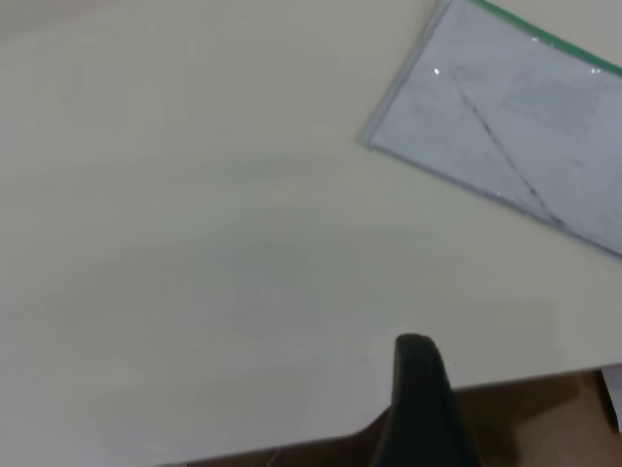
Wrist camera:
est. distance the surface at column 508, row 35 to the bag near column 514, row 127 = 13 centimeters
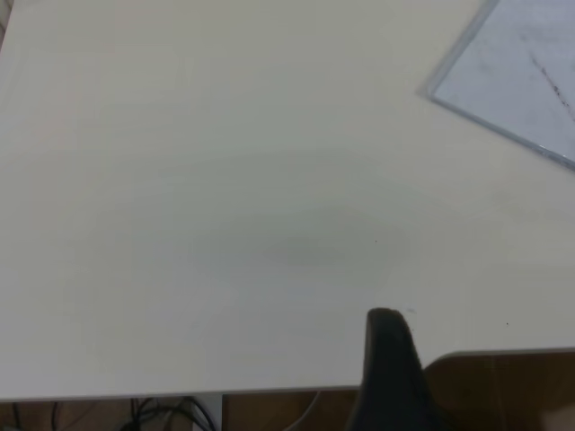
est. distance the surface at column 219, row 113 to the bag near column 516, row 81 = 31 centimeters
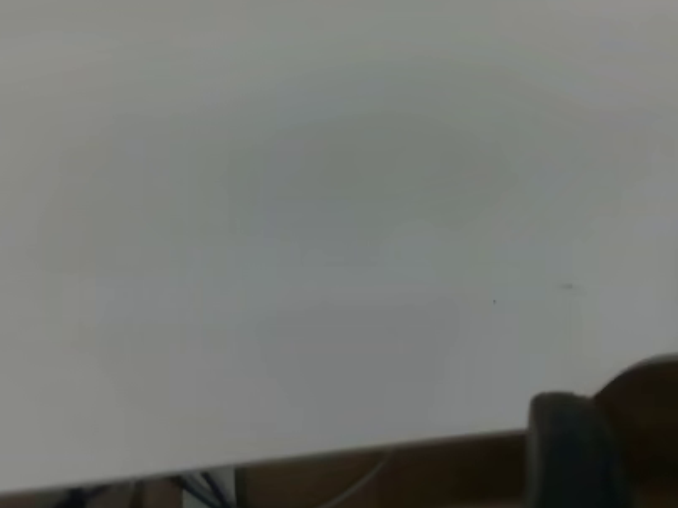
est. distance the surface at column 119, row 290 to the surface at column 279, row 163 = 9 centimeters
